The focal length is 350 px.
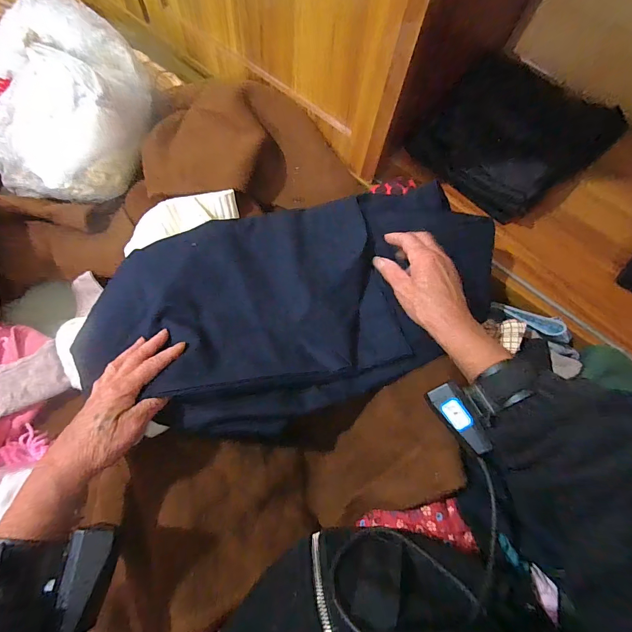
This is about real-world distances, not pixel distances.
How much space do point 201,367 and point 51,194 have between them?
1.309 feet

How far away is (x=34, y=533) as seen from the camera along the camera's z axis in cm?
26.3

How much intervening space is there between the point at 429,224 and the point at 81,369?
480 millimetres

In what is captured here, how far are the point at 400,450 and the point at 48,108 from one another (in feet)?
2.142

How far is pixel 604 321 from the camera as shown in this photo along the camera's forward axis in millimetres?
548

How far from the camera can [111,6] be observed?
0.723 metres

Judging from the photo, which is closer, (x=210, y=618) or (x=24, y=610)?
(x=24, y=610)

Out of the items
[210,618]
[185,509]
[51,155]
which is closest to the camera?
[210,618]

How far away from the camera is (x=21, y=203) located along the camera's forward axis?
0.531 m

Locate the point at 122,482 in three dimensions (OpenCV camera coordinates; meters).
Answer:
(-0.212, 0.182, 0.378)

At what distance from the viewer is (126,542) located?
356mm

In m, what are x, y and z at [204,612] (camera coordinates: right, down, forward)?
(-0.099, 0.263, 0.310)

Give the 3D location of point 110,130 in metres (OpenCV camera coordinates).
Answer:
(-0.301, -0.271, 0.504)

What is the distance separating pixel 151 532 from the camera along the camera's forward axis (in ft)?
1.114

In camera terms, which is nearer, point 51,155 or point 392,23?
point 392,23

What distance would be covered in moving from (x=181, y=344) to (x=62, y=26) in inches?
20.43

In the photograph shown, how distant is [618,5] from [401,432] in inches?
32.05

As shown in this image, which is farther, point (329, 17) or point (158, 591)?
point (329, 17)

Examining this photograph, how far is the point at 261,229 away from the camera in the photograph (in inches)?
17.95

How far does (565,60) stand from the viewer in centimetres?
70.7

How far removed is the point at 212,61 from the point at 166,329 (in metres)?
0.535

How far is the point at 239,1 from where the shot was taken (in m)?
0.517

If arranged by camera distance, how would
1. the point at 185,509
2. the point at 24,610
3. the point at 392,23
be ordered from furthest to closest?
the point at 392,23, the point at 185,509, the point at 24,610
